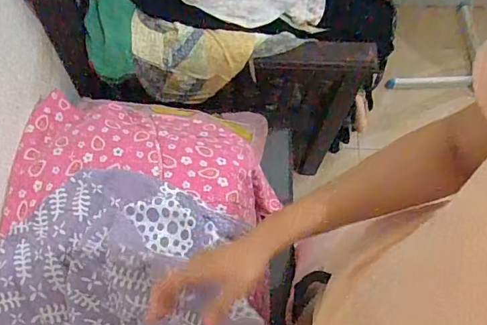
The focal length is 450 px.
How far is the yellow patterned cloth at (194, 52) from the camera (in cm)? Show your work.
Opposite edges: (131, 34), (252, 56)
Actual span ≈ 26.5 cm
Span in the image = √((252 - 131)² + (56 - 34)²) = 123 px
Distance from the camera = focal length × actual span / span in the image = 450 × 26.5 / 123 = 97.0 cm
